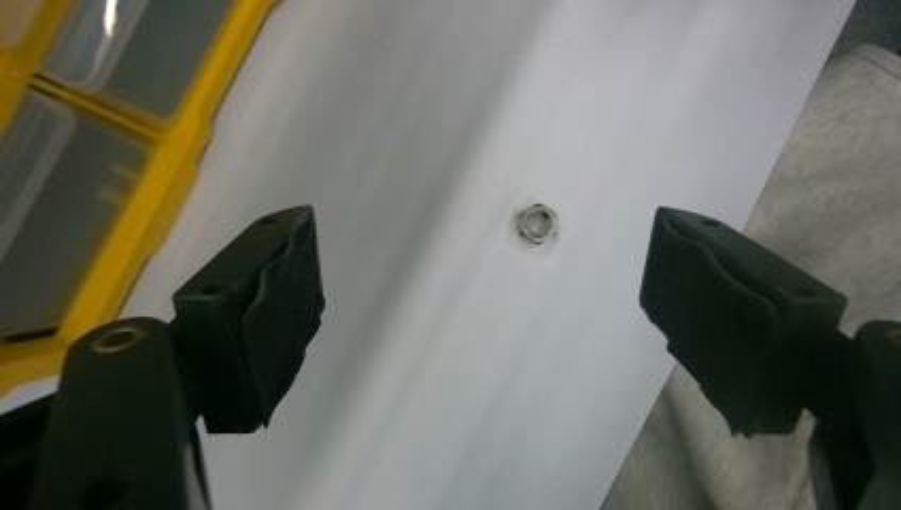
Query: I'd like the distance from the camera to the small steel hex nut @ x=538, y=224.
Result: About 26.9 centimeters.
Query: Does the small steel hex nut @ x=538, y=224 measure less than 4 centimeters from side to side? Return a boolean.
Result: True
